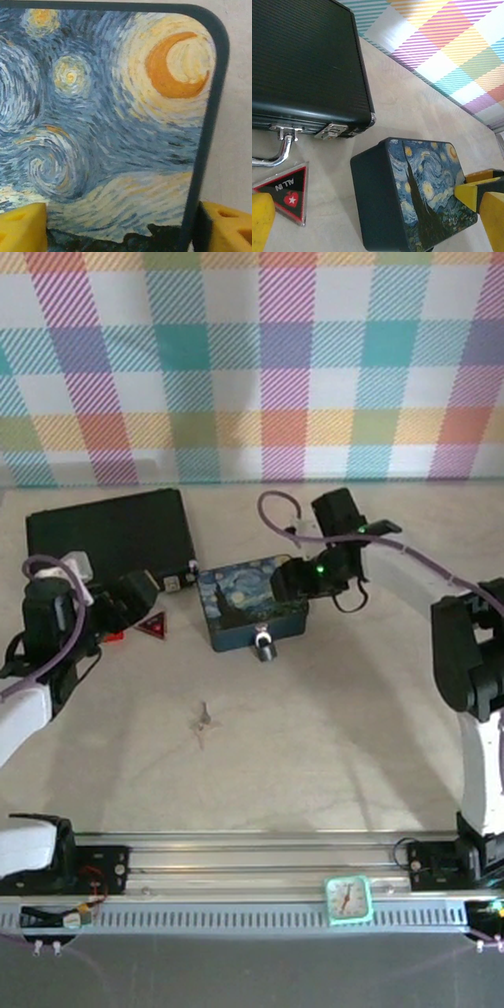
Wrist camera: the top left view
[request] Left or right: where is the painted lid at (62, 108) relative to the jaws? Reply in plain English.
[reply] With the gripper as reference, the painted lid at (62, 108) sits to the left.
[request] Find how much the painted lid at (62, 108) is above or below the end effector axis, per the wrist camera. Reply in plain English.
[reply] The up/down move of the end effector in its own frame that lines it up with the painted lid at (62, 108) is 1.5 inches up.
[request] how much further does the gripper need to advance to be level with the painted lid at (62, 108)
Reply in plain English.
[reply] To be level with the painted lid at (62, 108), the gripper must still advance 0.5 inches.
